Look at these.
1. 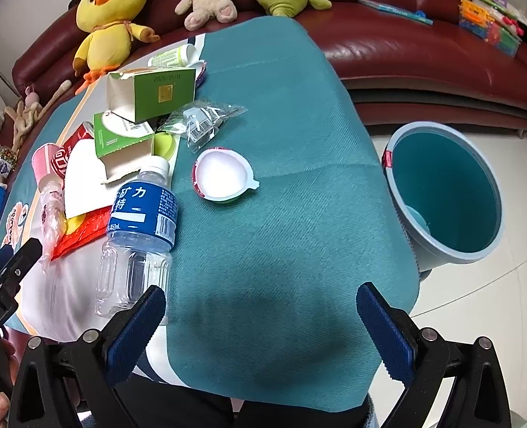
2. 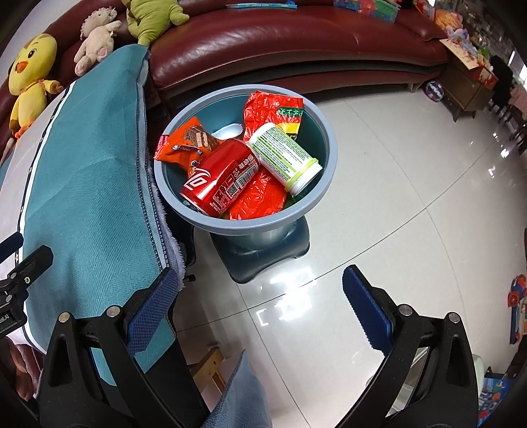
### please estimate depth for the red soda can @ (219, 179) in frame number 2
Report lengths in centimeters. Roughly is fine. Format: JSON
{"result_cm": 22}

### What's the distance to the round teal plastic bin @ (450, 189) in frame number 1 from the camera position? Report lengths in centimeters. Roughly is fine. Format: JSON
{"result_cm": 35}

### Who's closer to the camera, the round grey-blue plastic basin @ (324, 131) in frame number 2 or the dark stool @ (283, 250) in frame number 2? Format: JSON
{"result": "round grey-blue plastic basin"}

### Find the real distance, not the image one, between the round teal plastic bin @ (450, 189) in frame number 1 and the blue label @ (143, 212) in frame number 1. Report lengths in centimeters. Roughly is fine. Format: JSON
{"result_cm": 50}

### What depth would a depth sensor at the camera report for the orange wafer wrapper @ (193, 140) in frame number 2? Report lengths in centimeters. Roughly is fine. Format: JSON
{"result_cm": 24}

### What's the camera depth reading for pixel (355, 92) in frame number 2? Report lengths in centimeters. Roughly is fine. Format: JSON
{"result_cm": 89}

